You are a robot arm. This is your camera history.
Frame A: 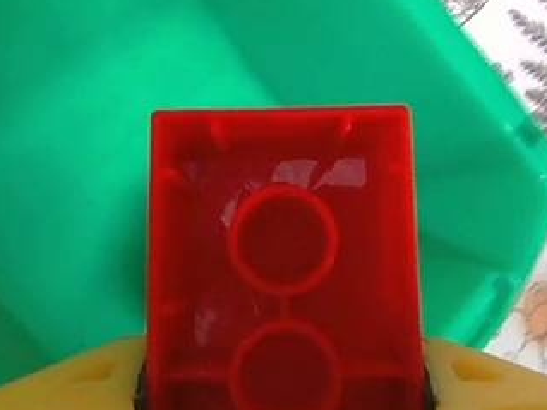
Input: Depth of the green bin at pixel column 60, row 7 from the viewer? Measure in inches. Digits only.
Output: 7.5
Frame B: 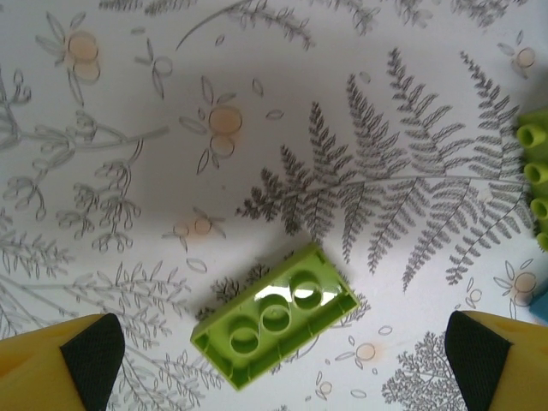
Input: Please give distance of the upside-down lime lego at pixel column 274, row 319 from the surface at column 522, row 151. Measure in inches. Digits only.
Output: 5.1
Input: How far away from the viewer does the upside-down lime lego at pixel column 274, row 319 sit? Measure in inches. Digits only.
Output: 5.5
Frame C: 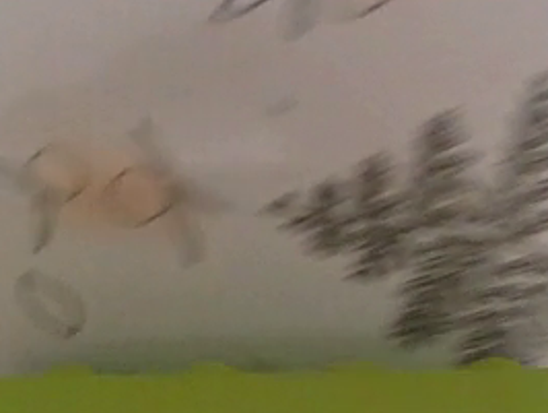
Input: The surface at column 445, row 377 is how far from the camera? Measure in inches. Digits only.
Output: 3.4
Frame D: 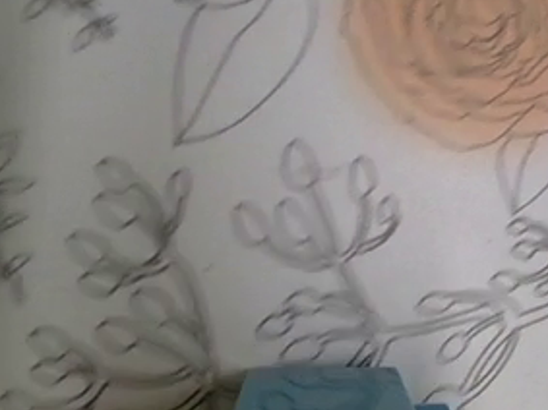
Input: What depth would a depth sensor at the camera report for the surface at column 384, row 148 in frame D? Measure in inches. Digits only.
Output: 3.9
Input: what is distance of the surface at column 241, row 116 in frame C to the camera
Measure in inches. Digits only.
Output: 3.3
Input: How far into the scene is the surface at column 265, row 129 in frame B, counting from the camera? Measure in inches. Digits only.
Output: 5.2
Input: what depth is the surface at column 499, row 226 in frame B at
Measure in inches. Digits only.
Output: 5.9
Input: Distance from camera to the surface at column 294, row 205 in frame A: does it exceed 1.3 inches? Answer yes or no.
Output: Yes
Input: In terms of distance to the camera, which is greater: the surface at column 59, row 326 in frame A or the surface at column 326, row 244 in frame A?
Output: surface at column 59, row 326 in frame A
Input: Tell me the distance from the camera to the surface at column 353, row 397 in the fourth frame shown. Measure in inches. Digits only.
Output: 3.2
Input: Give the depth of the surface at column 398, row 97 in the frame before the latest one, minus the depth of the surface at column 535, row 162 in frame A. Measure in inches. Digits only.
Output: -2.8
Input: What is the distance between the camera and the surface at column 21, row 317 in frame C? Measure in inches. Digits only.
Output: 3.7
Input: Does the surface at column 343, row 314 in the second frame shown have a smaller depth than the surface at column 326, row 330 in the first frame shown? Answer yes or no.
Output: No
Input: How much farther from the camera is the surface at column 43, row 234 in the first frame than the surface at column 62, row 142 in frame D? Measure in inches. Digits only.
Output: 3.7
